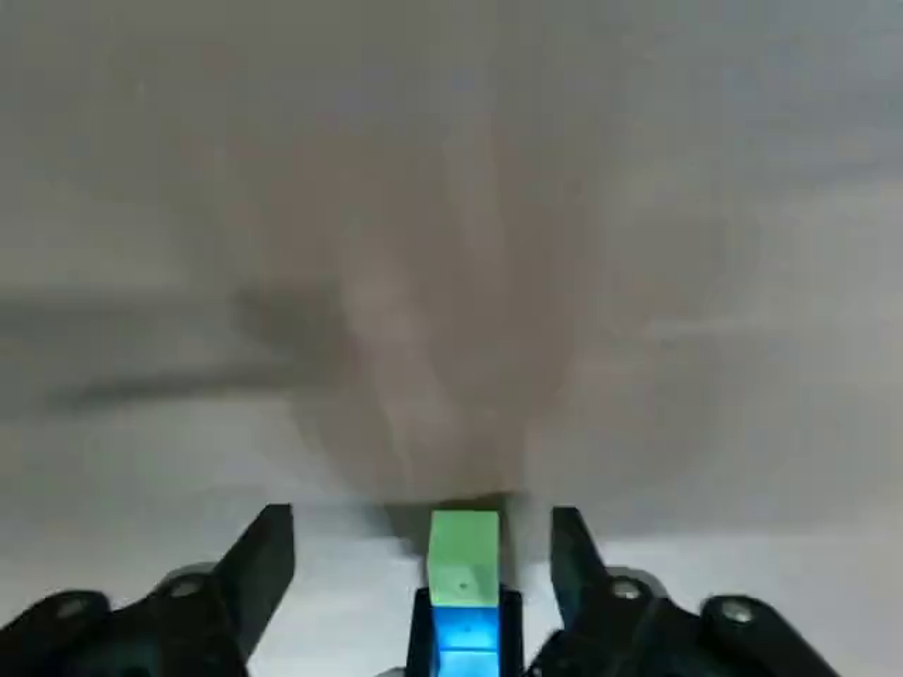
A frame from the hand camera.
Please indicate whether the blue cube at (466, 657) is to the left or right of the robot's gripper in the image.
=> Right
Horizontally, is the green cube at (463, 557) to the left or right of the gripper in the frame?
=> Right
